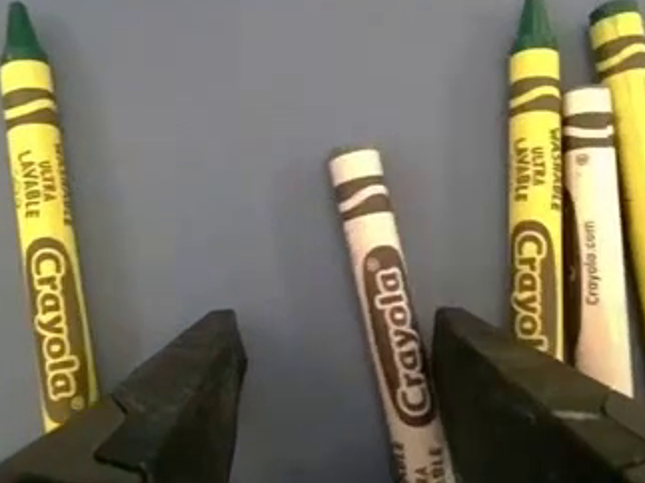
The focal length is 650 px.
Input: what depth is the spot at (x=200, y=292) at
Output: 4.3 in
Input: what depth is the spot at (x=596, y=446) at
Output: 2.6 in
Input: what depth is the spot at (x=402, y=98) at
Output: 4.7 in
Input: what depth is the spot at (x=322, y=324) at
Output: 4.4 in
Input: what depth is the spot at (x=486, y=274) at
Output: 4.6 in
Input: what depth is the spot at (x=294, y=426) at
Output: 4.2 in
